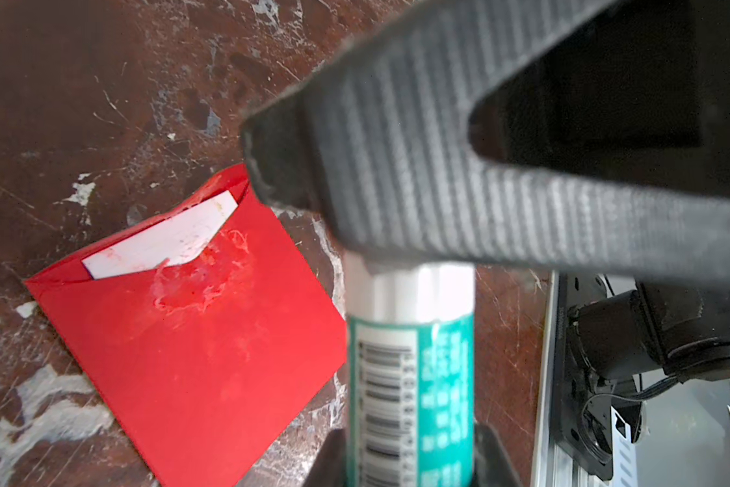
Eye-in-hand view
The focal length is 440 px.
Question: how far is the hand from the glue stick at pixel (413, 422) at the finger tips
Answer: About 1.5 in

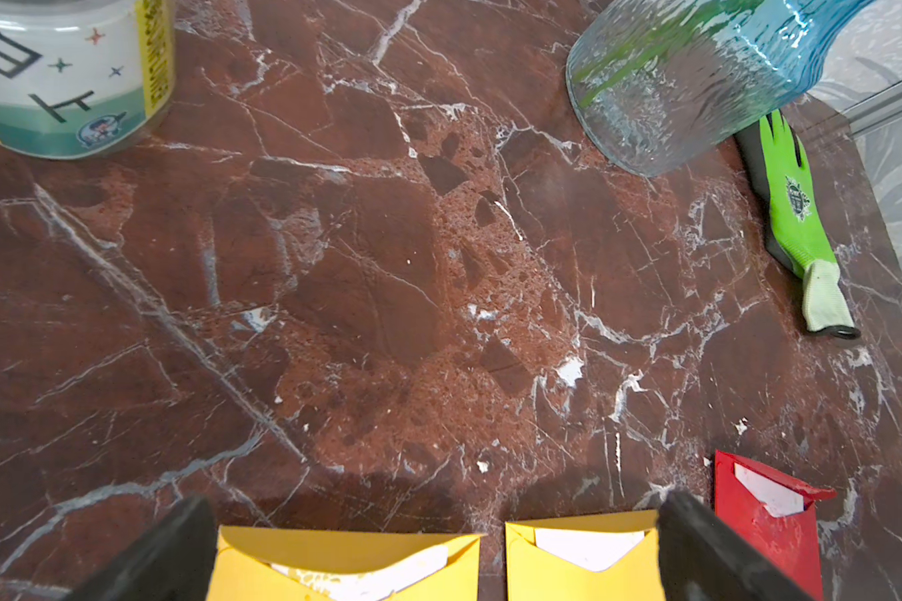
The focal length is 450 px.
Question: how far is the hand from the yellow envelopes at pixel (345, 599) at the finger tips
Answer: About 4.2 in

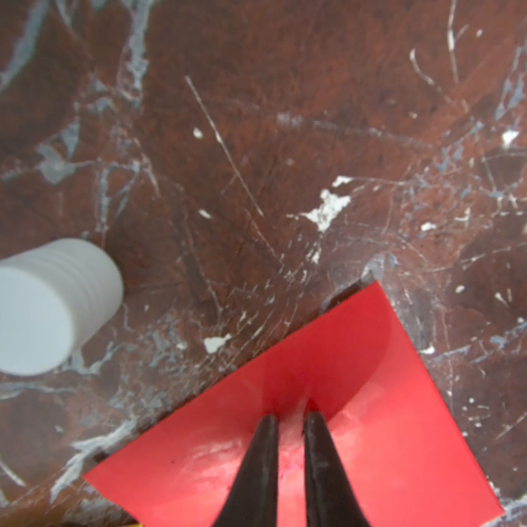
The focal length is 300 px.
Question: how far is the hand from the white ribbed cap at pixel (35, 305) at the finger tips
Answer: About 3.0 in

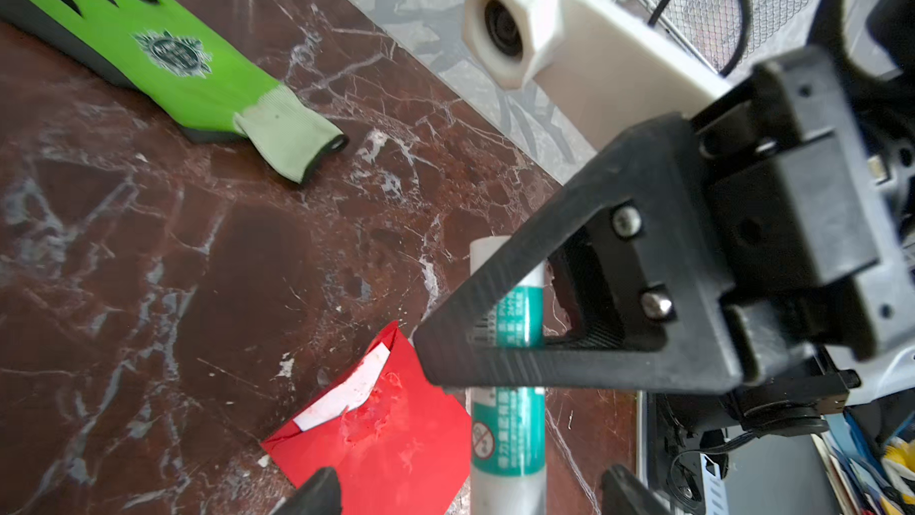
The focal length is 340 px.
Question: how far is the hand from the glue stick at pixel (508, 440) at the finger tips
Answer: About 0.6 in

